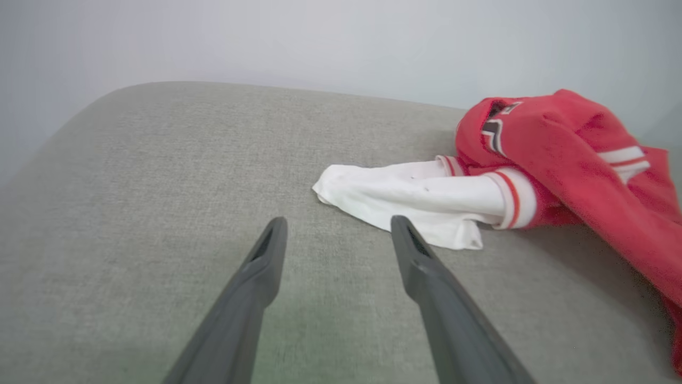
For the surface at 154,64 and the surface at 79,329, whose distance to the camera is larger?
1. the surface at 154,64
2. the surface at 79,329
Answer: 1
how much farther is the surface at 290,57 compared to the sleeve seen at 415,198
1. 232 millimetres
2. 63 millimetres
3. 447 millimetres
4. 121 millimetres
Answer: 1
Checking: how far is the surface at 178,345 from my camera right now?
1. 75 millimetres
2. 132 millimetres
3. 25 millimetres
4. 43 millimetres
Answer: 2
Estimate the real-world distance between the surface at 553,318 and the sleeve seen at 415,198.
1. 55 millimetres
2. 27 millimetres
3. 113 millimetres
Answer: 3
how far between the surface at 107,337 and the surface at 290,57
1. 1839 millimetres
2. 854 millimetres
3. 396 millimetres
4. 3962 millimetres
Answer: 3
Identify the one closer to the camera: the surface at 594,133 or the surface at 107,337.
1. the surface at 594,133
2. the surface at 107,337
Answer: 2
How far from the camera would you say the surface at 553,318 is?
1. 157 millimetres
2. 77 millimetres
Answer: 1
